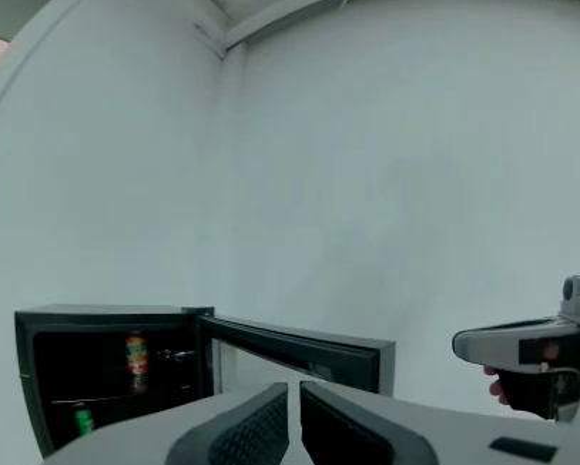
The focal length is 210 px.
Prompt: does pixel [143, 351] sit further than 30 centimeters away from the lens
Format: JSON
Response: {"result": true}

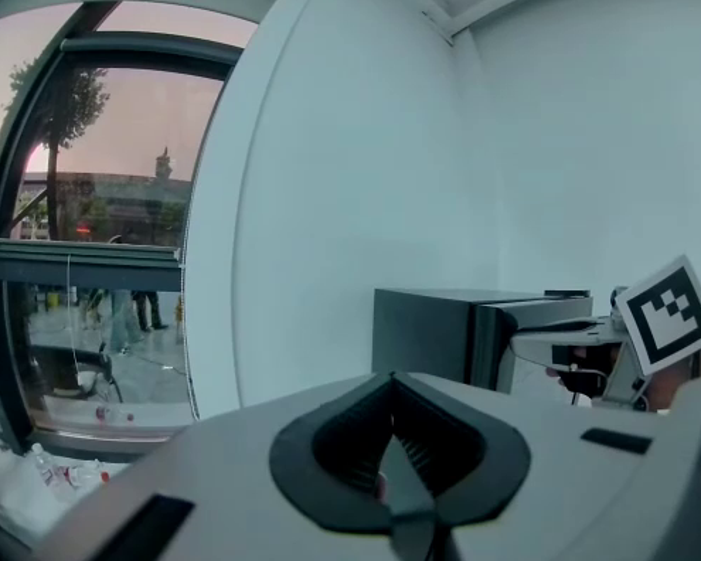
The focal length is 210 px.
Prompt: does pixel [496, 207] sit further than 40 centimeters away from the lens
Format: JSON
Response: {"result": true}

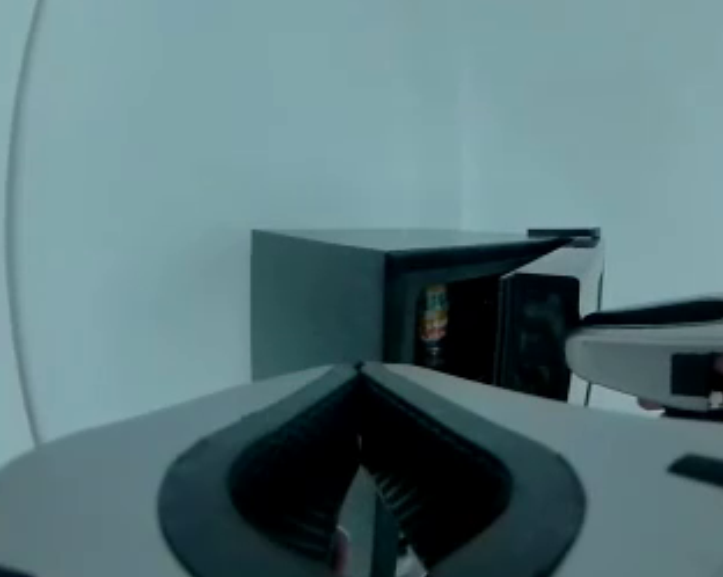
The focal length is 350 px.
Prompt: does pixel [610, 100] sit further than 29 centimeters away from the lens
Format: JSON
Response: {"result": true}

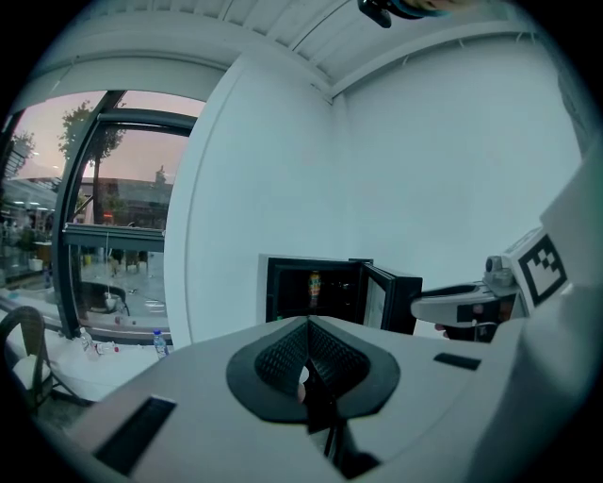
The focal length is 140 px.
Prompt: does pixel [280, 259] sit further than 20 centimeters away from the lens
Format: JSON
Response: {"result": true}

